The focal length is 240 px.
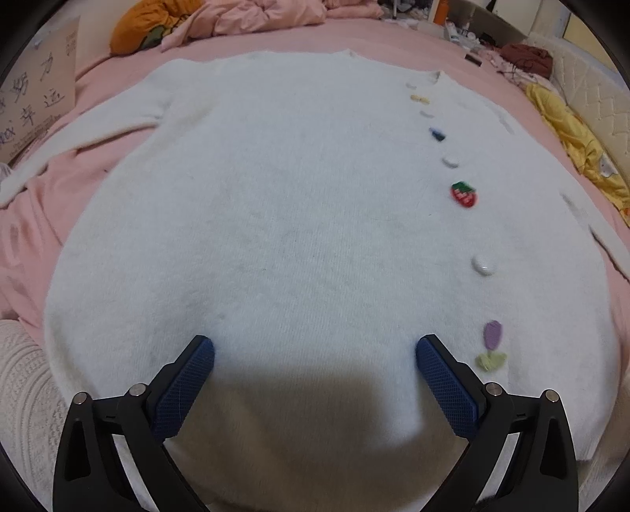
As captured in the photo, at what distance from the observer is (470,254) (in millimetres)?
117

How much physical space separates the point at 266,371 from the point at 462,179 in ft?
0.588

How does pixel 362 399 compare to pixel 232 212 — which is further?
pixel 232 212

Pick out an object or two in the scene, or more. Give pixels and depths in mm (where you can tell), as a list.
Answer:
- yellow garment (579,145)
- white fuzzy cardigan (275,205): 126 mm
- strawberry (464,193): 136 mm
- pink bed (35,220)
- cardboard box (35,94)

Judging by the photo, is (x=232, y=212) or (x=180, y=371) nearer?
(x=180, y=371)

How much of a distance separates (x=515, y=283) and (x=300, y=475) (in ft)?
0.530

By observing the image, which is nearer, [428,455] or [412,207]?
[428,455]

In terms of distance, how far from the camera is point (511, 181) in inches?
6.54

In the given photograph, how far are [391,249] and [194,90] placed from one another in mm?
254

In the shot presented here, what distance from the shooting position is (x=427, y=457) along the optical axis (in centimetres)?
7.8

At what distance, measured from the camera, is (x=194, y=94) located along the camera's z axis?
0.177 metres

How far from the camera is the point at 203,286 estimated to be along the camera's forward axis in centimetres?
10.5

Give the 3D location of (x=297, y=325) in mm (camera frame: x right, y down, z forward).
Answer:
(-7, 24, 102)

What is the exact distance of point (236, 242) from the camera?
116mm

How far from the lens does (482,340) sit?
97 mm

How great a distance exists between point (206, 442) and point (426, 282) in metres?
0.127

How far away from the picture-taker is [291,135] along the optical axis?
15.4cm

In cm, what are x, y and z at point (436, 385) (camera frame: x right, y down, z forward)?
(4.9, 4.7, 8.0)
